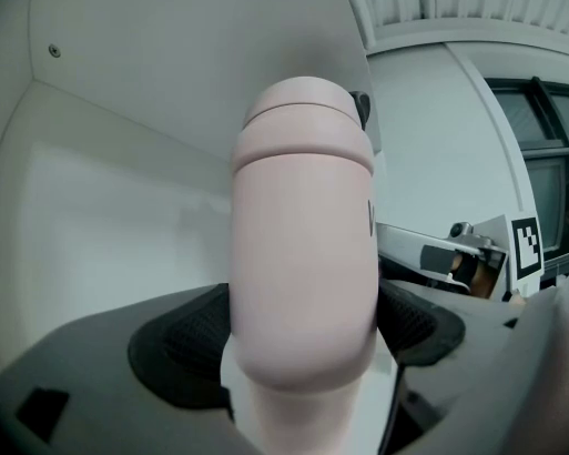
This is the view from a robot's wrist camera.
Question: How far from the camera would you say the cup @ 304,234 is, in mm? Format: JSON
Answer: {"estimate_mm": 58}

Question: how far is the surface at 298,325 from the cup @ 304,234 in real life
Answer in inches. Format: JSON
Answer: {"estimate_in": 1.4}

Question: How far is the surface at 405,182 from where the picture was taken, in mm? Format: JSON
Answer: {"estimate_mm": 659}

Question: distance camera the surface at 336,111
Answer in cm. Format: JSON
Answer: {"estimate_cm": 5.9}

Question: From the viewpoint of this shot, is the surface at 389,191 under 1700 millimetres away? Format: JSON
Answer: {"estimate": true}

